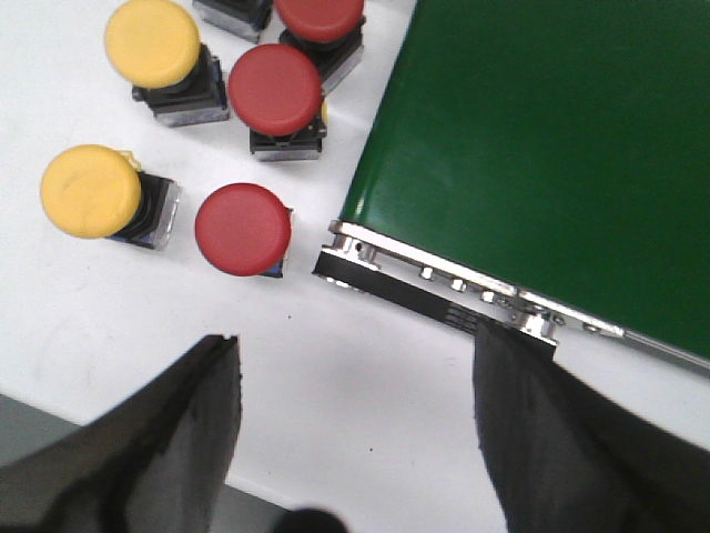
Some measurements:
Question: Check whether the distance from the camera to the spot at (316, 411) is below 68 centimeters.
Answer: yes

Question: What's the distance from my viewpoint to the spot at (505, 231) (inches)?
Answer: 9.1 inches

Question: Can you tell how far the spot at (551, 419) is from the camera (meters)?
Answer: 0.087 meters

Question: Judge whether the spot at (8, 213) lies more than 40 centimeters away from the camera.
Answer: no

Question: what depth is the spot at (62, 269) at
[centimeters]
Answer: 28.7 centimeters

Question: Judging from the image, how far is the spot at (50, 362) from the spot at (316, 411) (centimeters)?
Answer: 14.0 centimeters

